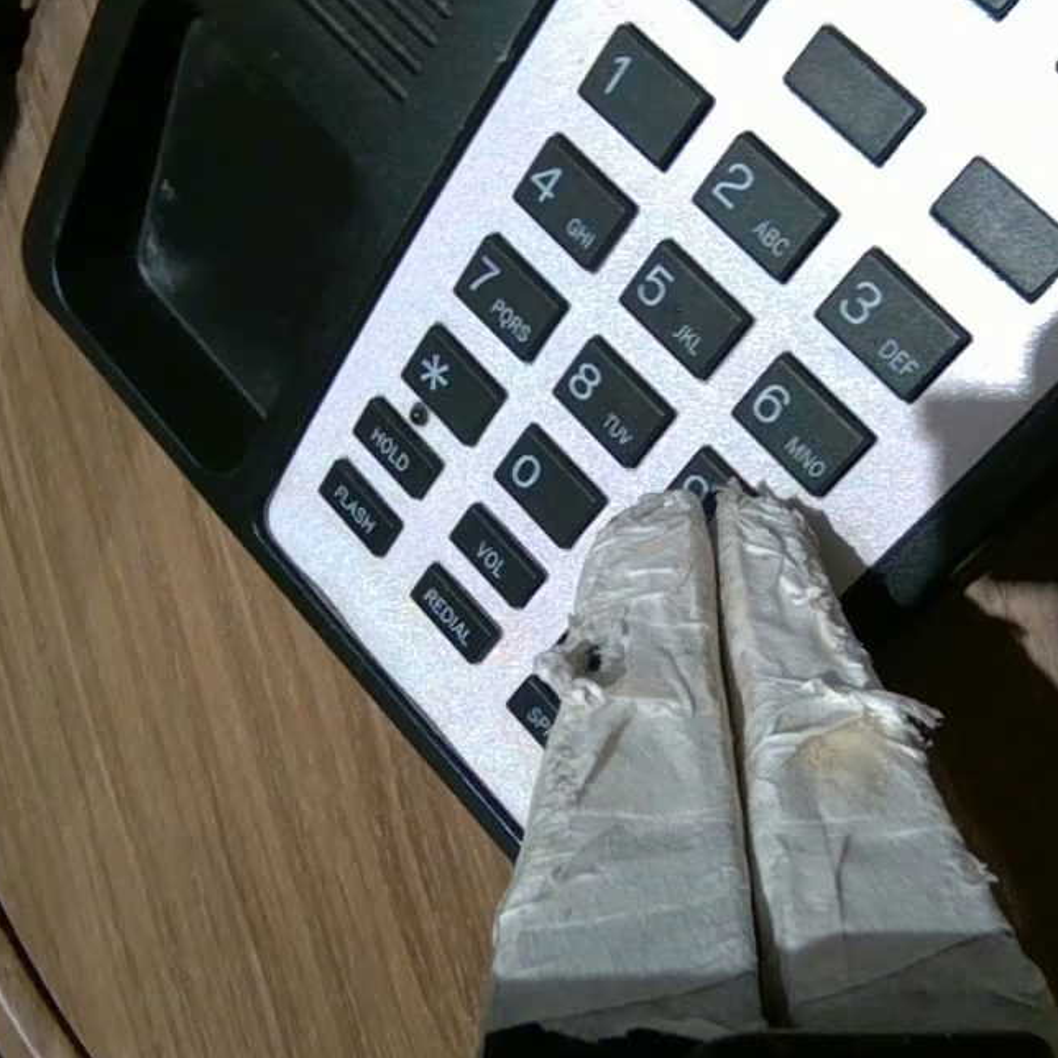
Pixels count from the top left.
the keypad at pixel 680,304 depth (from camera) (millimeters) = 120
